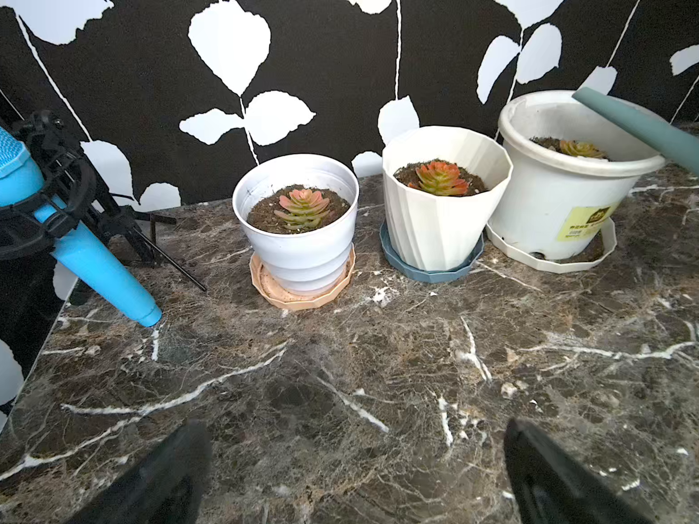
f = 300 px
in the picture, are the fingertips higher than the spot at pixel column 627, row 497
Yes
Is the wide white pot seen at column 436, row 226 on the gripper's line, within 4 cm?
No
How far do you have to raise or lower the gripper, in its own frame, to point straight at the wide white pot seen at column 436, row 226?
Down: 2.3 cm
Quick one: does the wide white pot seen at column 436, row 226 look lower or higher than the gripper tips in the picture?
Higher
